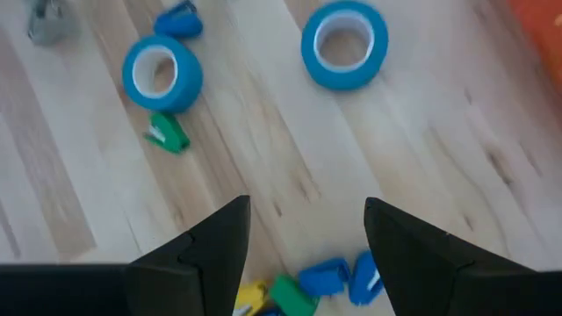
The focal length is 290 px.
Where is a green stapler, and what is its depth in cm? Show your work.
Position in the image: (167, 134)
Edge pixels: (150, 122), (189, 144)
Size in pixels = √((189 − 150)² + (144 − 122)²) = 45 px
Real size ≈ 3.8 cm
Distance = focal length × real size ÷ size in pixels = 290 × 3.8 ÷ 45 = 24.5 cm
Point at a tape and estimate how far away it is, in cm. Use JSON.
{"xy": [345, 44], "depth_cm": 22.4}
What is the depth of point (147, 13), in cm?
26.2
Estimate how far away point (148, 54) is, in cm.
23.8
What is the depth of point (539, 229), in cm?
19.7
